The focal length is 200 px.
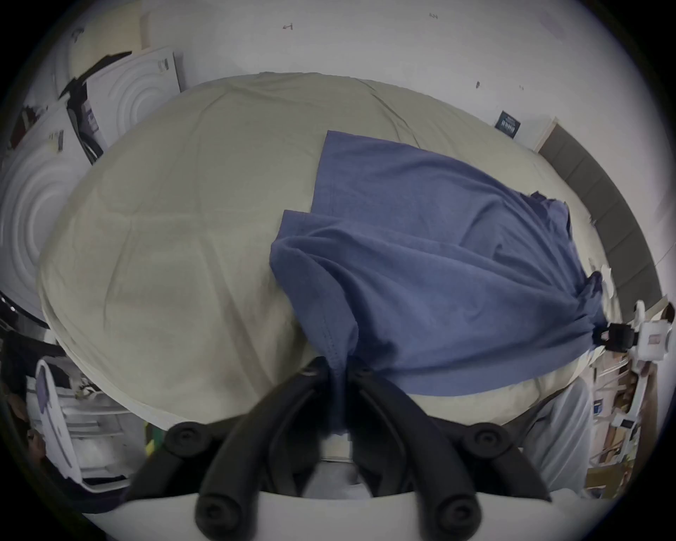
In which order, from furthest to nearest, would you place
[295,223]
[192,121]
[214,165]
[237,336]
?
[192,121] > [214,165] > [295,223] > [237,336]

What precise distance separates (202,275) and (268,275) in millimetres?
55

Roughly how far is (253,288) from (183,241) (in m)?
0.088

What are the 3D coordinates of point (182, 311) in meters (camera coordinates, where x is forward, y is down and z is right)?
(0.122, 0.031, -0.119)

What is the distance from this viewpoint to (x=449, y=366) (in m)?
0.131

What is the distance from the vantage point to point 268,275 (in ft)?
0.476

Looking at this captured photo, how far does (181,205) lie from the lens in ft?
0.532

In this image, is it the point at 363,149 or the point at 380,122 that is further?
the point at 380,122

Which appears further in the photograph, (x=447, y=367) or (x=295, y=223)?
(x=295, y=223)

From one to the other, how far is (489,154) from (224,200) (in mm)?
567

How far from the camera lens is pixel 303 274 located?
0.133 m

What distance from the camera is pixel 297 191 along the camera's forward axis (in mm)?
184

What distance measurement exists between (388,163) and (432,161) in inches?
2.72

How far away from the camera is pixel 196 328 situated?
0.119m

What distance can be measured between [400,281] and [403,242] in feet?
0.116

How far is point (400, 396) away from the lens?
6.6 cm

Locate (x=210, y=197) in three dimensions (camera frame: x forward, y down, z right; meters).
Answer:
(0.170, -0.075, -0.132)

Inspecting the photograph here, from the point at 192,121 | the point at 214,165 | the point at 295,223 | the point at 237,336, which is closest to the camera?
the point at 237,336

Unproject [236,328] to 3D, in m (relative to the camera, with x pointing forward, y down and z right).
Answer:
(0.125, 0.040, -0.071)

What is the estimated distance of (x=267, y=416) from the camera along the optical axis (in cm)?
5.4

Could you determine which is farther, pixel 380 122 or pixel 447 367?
pixel 380 122

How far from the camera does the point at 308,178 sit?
19.4 cm
